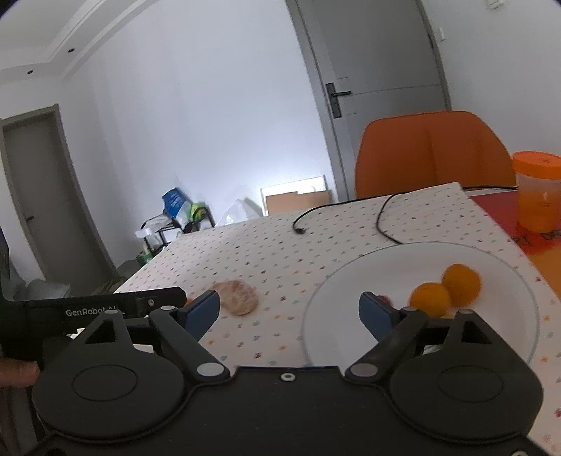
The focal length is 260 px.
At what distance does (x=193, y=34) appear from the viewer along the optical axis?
1.449 m

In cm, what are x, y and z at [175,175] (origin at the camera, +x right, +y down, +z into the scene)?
(-94.0, -46.7, 199.6)

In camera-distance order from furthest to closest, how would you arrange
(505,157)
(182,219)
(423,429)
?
(182,219) → (505,157) → (423,429)

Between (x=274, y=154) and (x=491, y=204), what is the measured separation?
5.055ft

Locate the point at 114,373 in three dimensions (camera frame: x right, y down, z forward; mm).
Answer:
(-42, 34, 46)

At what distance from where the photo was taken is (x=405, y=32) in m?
1.196

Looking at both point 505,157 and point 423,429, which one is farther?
point 505,157

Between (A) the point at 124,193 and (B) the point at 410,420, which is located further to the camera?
(A) the point at 124,193

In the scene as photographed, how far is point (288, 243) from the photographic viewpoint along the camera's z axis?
1.483 feet

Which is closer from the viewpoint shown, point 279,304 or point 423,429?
point 423,429

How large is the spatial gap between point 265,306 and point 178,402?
0.275 metres

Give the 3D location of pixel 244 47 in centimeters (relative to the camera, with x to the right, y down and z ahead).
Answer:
(-30.2, -127.2, 145.6)

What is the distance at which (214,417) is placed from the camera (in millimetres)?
40

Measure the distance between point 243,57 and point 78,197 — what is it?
7.026 feet

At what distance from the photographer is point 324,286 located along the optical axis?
0.255 metres

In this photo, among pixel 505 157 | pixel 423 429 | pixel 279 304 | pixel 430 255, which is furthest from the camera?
pixel 505 157

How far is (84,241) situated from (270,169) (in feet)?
6.873

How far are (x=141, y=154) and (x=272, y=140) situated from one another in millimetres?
1199

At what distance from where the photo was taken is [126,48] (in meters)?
1.535

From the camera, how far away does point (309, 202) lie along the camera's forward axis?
1.781 metres

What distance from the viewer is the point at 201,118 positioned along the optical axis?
5.728 ft

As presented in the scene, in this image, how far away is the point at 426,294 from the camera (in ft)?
0.664

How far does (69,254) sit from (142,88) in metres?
1.752
